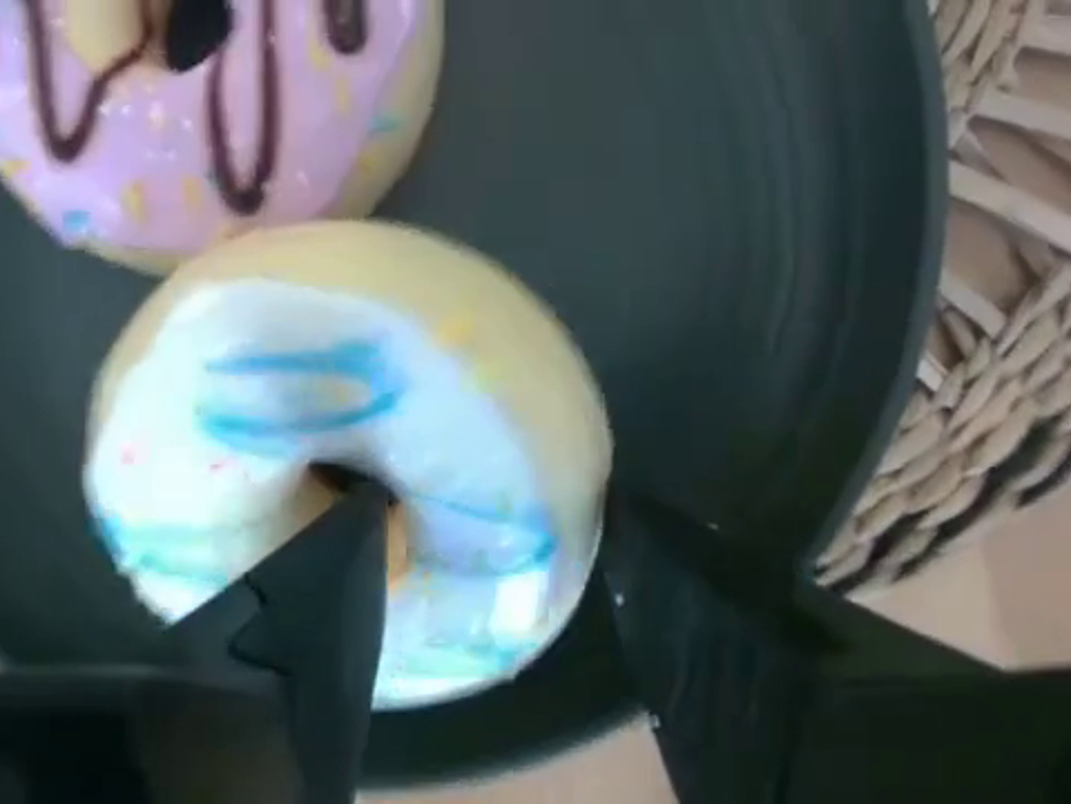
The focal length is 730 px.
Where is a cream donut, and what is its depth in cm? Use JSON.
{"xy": [340, 345], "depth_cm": 9.2}
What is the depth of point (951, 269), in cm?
13.8
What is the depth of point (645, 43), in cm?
13.0
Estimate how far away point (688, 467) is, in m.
0.142
